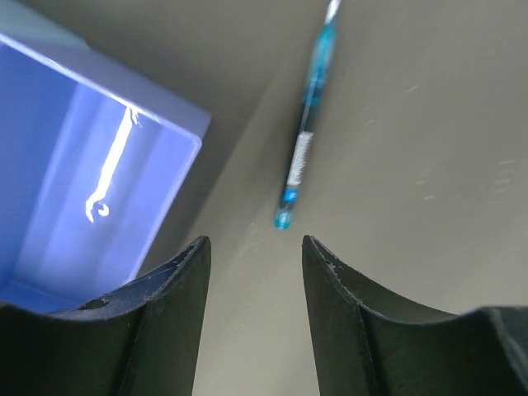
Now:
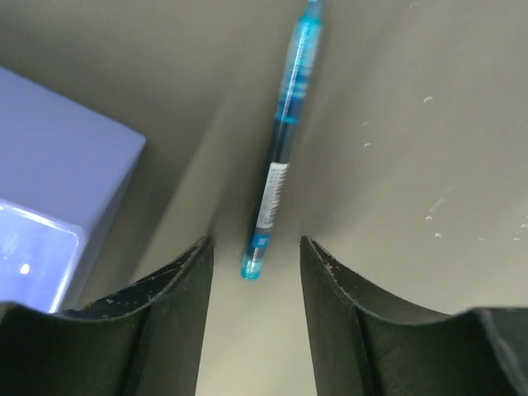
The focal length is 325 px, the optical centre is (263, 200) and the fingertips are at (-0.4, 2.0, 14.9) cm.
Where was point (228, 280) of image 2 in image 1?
[264, 231]
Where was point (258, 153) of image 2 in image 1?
[290, 126]
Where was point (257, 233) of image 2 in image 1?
[288, 189]
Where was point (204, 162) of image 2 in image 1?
[251, 133]
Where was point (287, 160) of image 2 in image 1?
[312, 131]
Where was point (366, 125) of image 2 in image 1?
[368, 108]
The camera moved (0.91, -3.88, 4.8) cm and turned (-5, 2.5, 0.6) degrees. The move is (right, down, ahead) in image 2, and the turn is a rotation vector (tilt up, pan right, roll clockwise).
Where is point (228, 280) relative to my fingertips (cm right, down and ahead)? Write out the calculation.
Match in image 1: (264, 231)
Lens distortion: small
With the camera's turn undone = (264, 231) rotated by (5, -2.5, -0.6) degrees = (250, 203)
Shift in y = 203 − 280 = -77 px
Pixels from centre = 203 − 200 = 3 px
Depth = (focal length × move down − pixels from centre × move ahead) / shift = (325 × (-3.88) − 3 × 4.8) / (-77) = (-1261 − 14.4) / (-77) = -1275.4 / (-77) = 16.6 cm
Right of the camera = (x − centre x) × depth / focal length = (228 − 263) × 16.6 / 325 = -1.8 cm
Down from the camera = (y − centre y) × depth / focal length = (280 − 200) × 16.6 / 325 = 4.1 cm
Offset = (right, down, depth) − fingertips = (-1.8, 4.1, 16.6) − (-0.4, 2.0, 14.9) = (-1.4, 2.1, 1.7) cm
Between the fingers? no
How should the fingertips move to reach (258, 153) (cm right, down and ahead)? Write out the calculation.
Match in image 1: (290, 126)
Lens distortion: small
With the camera's turn undone = (290, 126) rotated by (5, -2.5, -0.6) degrees = (275, 96)
Shift in y = 96 − 153 = -57 px
Pixels from centre = 96 − 200 = -104 px
Depth = (focal length × move down − pixels from centre × move ahead) / shift = (325 × (-3.88) − (-104) × 4.8) / (-57) = (-1261 − (-499.2)) / (-57) = -761.8 / (-57) = 13.4 cm
Right of the camera = (x − centre x) × depth / focal length = (258 − 263) × 13.4 / 325 = -0.2 cm
Down from the camera = (y − centre y) × depth / focal length = (153 − 200) × 13.4 / 325 = -1.9 cm
Offset = (right, down, depth) − fingertips = (-0.2, -1.9, 13.4) − (-0.4, 2.0, 14.9) = (0.2, -3.9, -1.5) cm
Between the fingers? no
